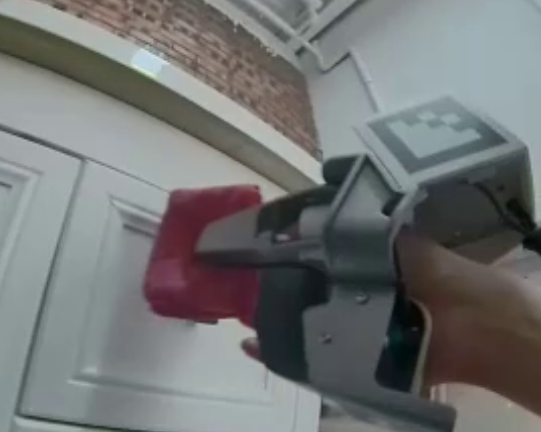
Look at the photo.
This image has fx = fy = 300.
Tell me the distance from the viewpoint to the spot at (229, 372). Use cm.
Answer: The depth is 27 cm.
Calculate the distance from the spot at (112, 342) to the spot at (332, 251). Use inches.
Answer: roughly 7 in
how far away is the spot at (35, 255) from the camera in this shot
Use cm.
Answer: Looks like 17 cm.
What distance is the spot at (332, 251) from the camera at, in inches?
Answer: I'd estimate 5 in.
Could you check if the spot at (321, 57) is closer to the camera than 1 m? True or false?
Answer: false
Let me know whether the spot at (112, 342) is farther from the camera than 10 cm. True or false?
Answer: true
